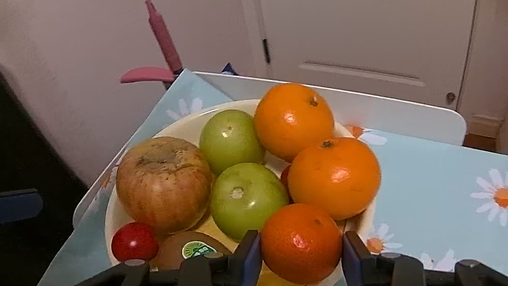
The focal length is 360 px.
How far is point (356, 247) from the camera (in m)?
0.12
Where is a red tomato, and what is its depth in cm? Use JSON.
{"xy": [133, 239], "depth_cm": 21.1}
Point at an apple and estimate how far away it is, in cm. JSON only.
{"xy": [246, 193], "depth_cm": 22.6}
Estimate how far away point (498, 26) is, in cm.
97.6
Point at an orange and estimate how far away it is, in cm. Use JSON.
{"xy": [292, 119], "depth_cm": 24.6}
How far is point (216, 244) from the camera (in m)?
0.22
